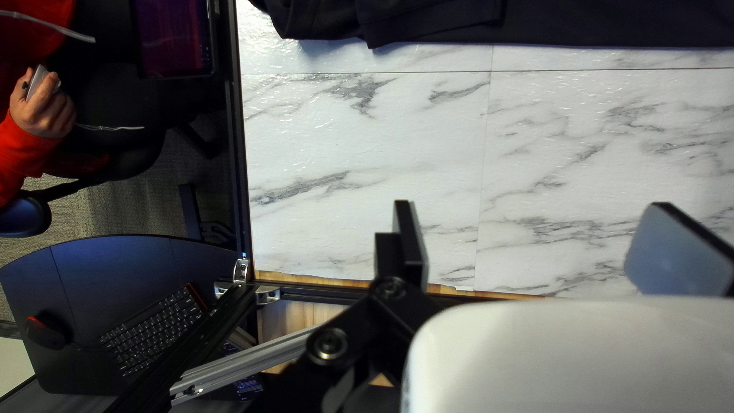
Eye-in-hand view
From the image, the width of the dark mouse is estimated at 7cm.
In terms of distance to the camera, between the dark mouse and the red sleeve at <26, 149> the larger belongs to the dark mouse.
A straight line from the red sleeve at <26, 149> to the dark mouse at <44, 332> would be 47cm long.
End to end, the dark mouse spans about 10cm.
